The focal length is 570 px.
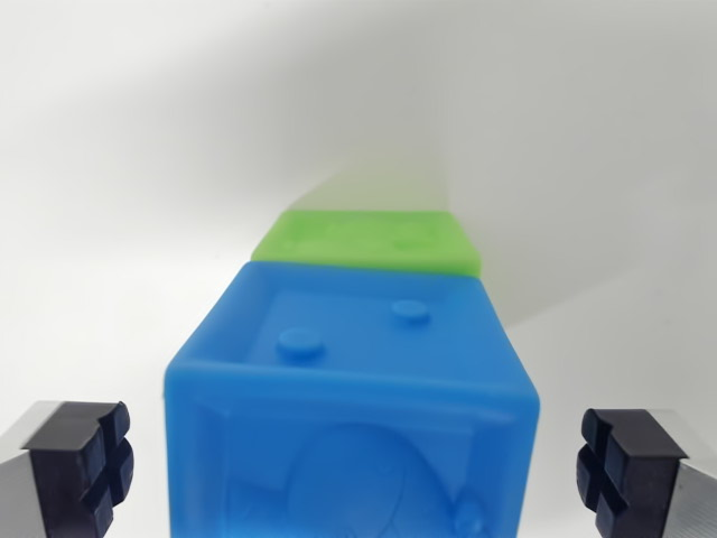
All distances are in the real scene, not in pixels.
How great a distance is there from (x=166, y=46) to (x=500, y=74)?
0.319 feet

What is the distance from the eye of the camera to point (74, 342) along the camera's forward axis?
0.635 feet

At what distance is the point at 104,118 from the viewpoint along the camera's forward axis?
17.1 centimetres

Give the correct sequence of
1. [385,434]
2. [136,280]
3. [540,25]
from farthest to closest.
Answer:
1. [136,280]
2. [540,25]
3. [385,434]

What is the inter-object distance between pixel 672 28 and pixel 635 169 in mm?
40

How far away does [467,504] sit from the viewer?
0.287ft

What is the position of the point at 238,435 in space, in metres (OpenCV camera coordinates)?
(-0.019, 0.025, 0.085)

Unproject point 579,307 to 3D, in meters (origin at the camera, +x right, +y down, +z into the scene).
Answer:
(0.070, 0.012, 0.188)

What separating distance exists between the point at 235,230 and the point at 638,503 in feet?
0.439

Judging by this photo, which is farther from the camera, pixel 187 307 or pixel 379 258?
pixel 187 307

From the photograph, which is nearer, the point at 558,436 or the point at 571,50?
the point at 571,50

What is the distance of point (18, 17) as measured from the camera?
0.536ft

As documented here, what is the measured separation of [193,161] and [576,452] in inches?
6.46

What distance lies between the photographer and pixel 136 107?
17.0cm

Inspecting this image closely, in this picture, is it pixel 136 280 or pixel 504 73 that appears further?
pixel 136 280

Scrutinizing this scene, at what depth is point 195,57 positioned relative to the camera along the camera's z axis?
166 millimetres

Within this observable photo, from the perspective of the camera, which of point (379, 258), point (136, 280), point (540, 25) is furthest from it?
point (136, 280)

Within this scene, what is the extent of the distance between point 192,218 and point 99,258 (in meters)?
0.034

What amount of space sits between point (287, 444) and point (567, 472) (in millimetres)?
155

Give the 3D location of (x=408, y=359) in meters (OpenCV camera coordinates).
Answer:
(0.007, 0.014, 0.091)

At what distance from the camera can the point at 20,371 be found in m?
0.197

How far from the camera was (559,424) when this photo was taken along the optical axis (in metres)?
0.201

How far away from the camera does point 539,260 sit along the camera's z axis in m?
0.184
